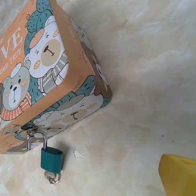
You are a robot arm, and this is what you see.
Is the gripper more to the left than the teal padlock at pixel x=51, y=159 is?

Nope

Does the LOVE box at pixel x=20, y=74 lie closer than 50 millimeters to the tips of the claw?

Nope

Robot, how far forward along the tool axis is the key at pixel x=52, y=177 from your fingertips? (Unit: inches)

About 2.5 inches along the axis.

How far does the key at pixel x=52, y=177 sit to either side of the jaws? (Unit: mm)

That's 30 millimeters to the left.

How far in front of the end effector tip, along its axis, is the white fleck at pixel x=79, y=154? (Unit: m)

0.064 meters or so.

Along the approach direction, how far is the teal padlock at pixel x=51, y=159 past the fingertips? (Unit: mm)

60 millimeters ahead.

